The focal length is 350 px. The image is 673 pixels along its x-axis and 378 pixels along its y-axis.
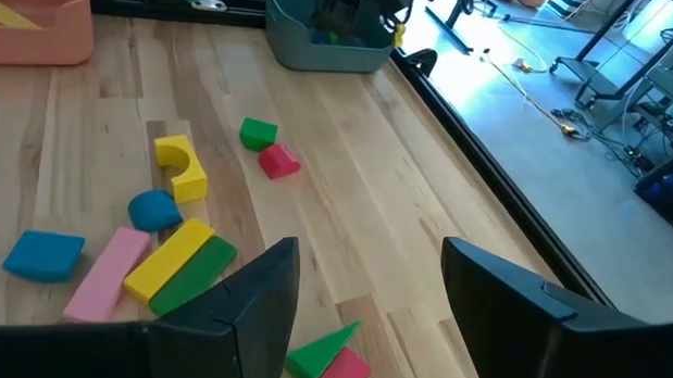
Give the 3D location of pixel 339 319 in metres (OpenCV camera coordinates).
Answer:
(0.003, 0.113, 0.303)

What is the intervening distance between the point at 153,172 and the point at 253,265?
308 millimetres

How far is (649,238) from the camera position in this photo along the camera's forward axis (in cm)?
204.6

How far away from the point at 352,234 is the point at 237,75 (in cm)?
27.8

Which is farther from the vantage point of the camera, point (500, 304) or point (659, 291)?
point (659, 291)

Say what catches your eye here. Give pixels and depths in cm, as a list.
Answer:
- red block (346, 368): 26.7 cm
- green wedge (318, 351): 25.3 cm

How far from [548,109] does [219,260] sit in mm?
3100

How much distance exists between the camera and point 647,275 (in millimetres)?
1832

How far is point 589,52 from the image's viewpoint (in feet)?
11.38

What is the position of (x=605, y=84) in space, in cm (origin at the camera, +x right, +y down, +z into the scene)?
(235.6, -92.0, 304.3)

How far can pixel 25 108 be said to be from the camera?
352mm

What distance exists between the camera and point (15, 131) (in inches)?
13.09

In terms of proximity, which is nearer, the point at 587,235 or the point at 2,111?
the point at 2,111

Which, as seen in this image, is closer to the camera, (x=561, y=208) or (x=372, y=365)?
(x=372, y=365)

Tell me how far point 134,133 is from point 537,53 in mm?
3963

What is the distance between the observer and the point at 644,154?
2598 mm

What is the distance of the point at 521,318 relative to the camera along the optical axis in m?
0.07

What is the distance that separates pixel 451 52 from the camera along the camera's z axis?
291.8cm
